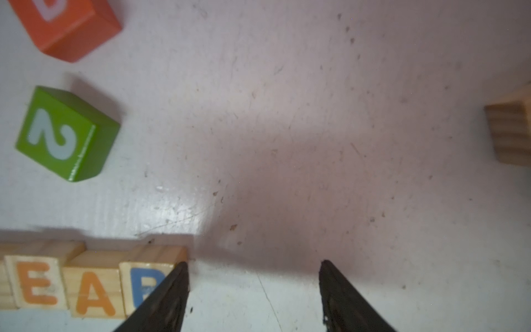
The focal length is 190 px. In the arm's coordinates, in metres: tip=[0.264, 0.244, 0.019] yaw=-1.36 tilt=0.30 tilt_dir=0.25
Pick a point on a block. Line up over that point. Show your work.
Block: at (69, 134)
Going straight down, the gripper lands at: (259, 255)
Offset right in the picture ≈ -0.085 m
Offset up in the picture ≈ 0.064 m
Picture right, in the arm's axes = (cos(yaw), sin(yaw)) = (cos(-1.36), sin(-1.36)) = (0.209, -0.978)
Picture up, in the arm's axes = (-sin(yaw), cos(yaw)) = (0.978, 0.209)
Move = offset right · picture right + offset up · picture up = -0.085 · (0.209, -0.978) + 0.064 · (0.978, 0.209) = (0.045, 0.097) m
Target = tip + move = (0.264, 0.244) + (0.045, 0.097) = (0.309, 0.341) m
Distance to move = √(0.045² + 0.097²) = 0.107 m
Lined up before moving (within 0.02 m)? 0.107 ≥ 0.02, so no
